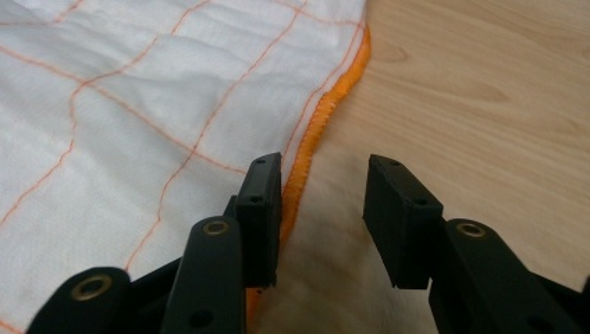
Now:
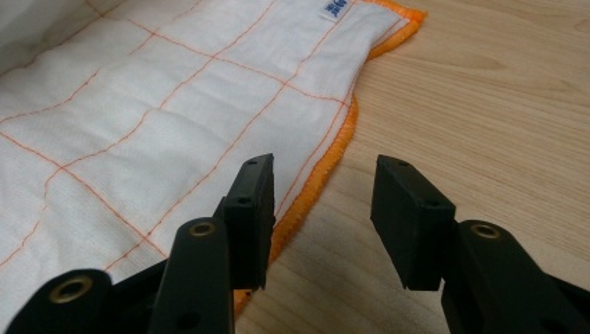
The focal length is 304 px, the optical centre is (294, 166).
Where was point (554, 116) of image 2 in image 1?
[560, 164]
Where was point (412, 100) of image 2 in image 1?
[405, 138]
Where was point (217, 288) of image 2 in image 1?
on the gripper
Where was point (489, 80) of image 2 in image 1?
[491, 115]
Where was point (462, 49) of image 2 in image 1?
[463, 73]
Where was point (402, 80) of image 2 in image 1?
[394, 110]
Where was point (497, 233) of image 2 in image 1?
on the gripper
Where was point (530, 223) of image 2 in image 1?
hidden
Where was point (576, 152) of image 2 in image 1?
[584, 212]
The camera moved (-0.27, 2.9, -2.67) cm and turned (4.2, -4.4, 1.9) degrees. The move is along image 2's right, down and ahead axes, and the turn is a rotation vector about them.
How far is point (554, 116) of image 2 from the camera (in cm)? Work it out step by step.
Match in image 1: (560, 164)
Lens distortion: small
Without the rotation = (560, 164) rotated by (-4.2, 4.4, -1.9) degrees = (605, 177)
Parallax in y = 177 - 116 = 61 px
Pixels from centre = 177 - 166 = 11 px
Depth = (focal length * move down - pixels from centre * move ahead) / parallax = (304 * 2.9 - 11 * (-2.67)) / 61 = (881.6 - (-29.37)) / 61 = 910.97 / 61 = 14.9 cm
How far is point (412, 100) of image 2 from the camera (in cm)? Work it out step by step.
Match in image 1: (405, 138)
Lens distortion: small
Without the rotation = (405, 138) rotated by (-4.2, 4.4, -1.9) degrees = (431, 156)
Parallax in y = 156 - 100 = 56 px
Pixels from centre = 156 - 166 = -10 px
Depth = (focal length * move down - pixels from centre * move ahead) / parallax = (304 * 2.9 - (-10) * (-2.67)) / 56 = (881.6 - 26.7) / 56 = 854.9 / 56 = 15.3 cm
